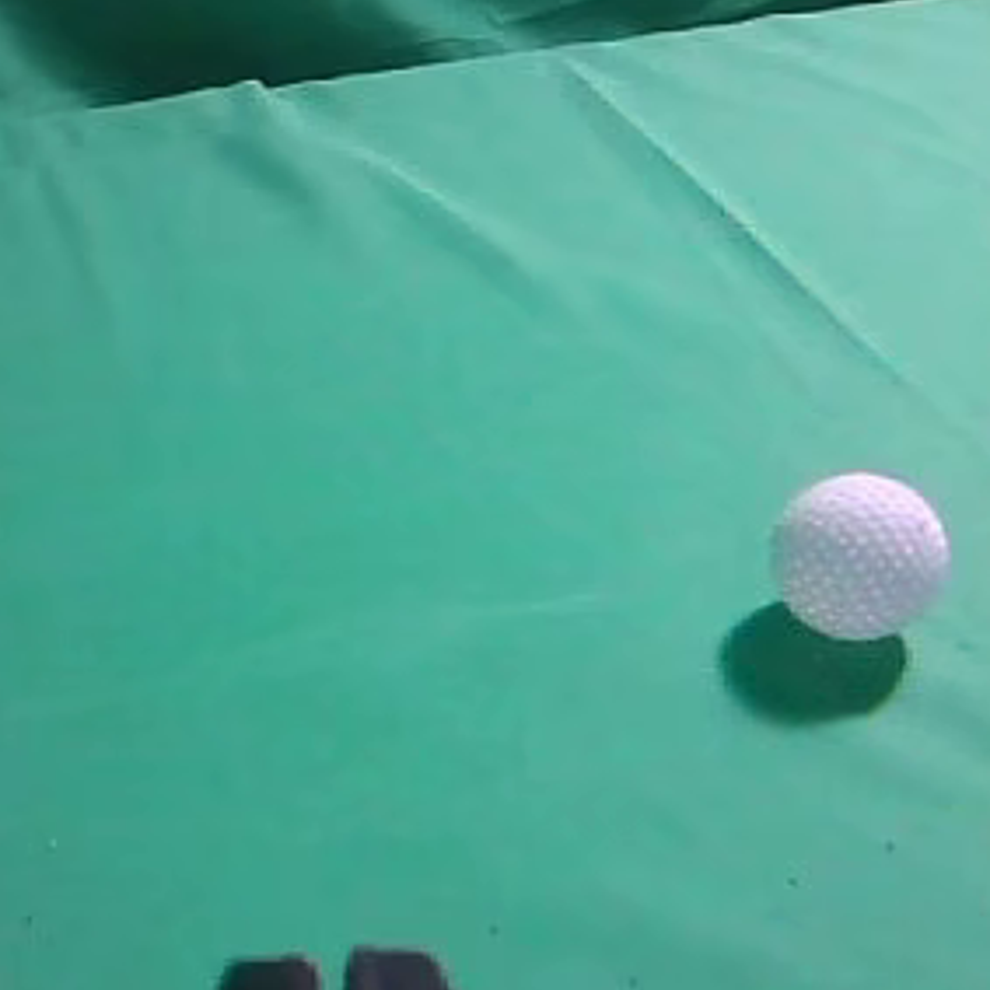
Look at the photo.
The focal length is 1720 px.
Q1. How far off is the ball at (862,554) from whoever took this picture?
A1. Roughly 0.394 metres.

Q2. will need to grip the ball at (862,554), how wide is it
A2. Roughly 0.039 metres.

